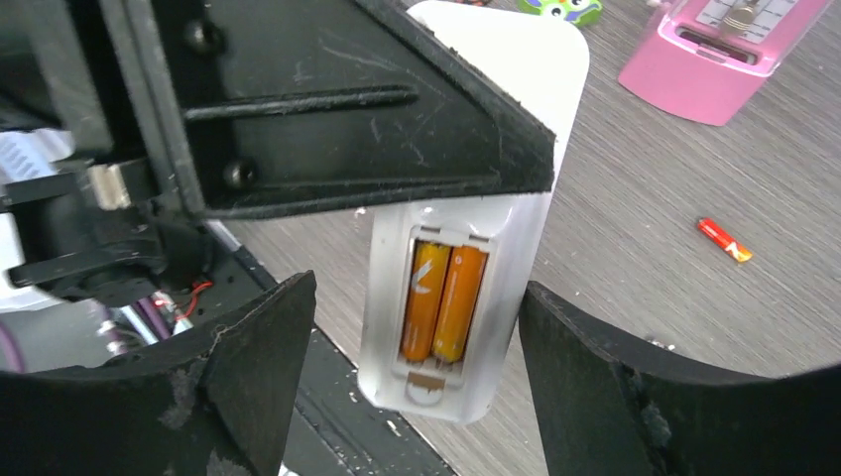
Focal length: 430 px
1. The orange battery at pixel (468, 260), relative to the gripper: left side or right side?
Looks like right.
